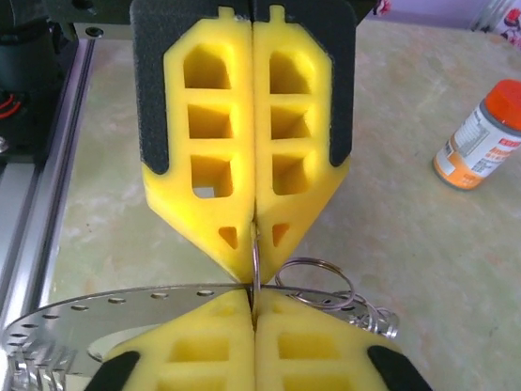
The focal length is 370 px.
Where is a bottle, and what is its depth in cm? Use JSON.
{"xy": [510, 114], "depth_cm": 31.6}
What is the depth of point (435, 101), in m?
0.492
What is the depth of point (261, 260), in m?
0.088
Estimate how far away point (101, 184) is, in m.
0.311
